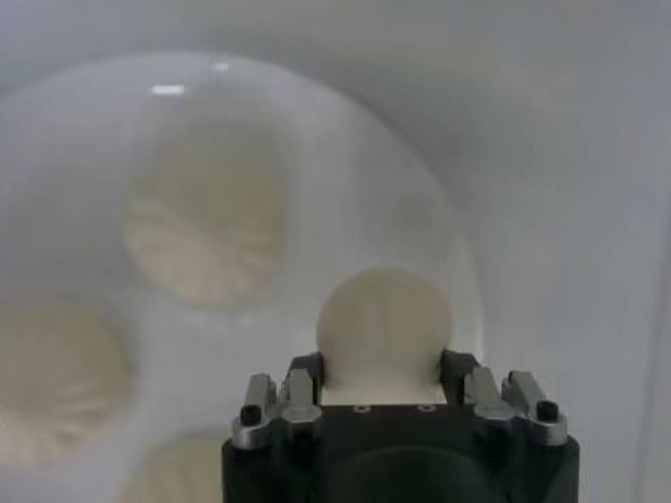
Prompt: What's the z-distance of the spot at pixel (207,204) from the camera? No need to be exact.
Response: 10 inches

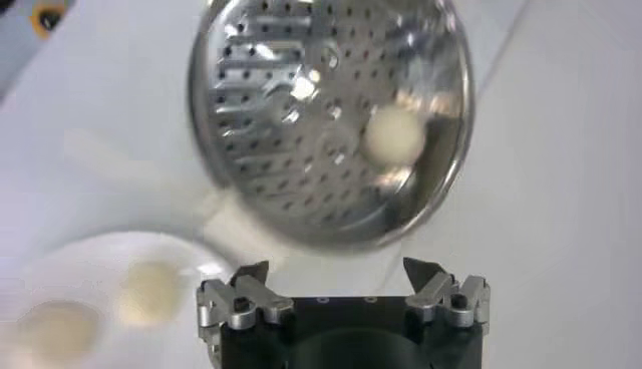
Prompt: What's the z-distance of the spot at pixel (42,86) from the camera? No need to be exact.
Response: 15 inches

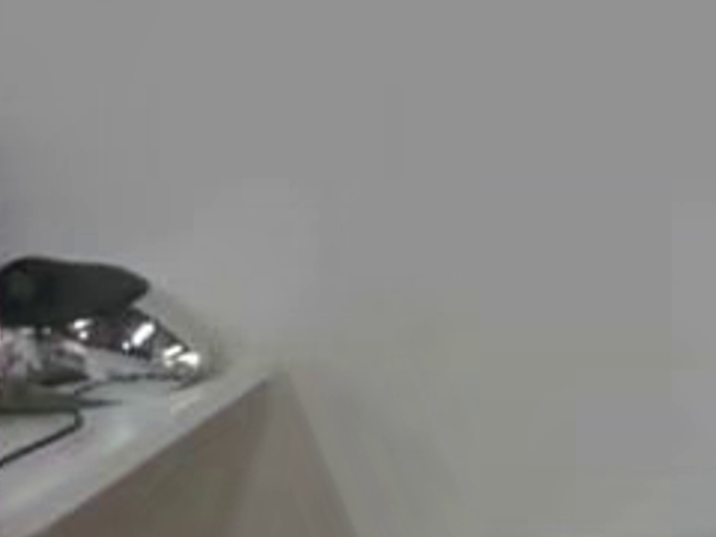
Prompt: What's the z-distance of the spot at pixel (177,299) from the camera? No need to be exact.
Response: 32 inches

